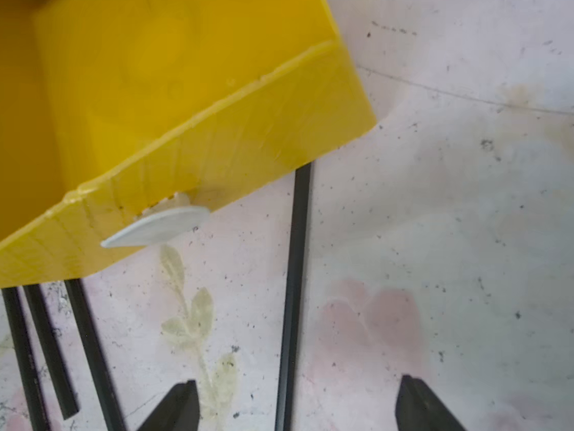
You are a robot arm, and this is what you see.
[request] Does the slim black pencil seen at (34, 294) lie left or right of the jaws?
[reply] Left for the slim black pencil seen at (34, 294).
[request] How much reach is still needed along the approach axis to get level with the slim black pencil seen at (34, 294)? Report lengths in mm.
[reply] Something like 109mm.
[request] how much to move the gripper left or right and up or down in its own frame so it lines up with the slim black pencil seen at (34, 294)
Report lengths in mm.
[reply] The gripper should go 168mm to the left and 59mm down.
